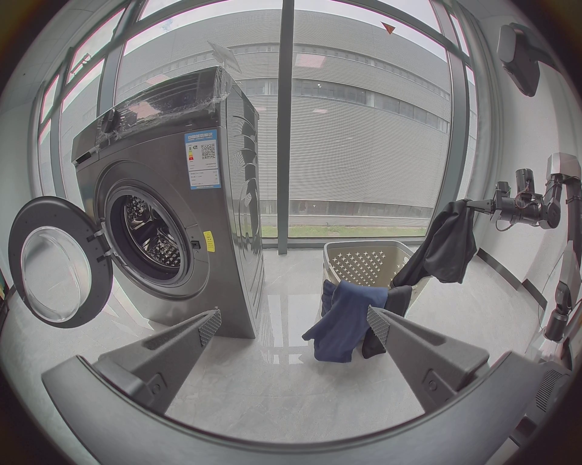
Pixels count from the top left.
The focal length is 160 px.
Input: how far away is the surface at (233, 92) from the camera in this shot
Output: 0.254 meters
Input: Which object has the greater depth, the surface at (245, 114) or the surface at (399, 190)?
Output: the surface at (399, 190)
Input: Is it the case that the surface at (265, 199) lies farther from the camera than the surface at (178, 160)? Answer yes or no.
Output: yes
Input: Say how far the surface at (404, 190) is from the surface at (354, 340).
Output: 1.223 meters
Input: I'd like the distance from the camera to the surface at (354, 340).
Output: 0.424 meters
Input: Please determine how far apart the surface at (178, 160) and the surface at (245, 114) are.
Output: 0.237 meters
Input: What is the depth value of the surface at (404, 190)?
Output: 1.110 meters
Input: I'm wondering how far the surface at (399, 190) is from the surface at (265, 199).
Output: 1.065 meters
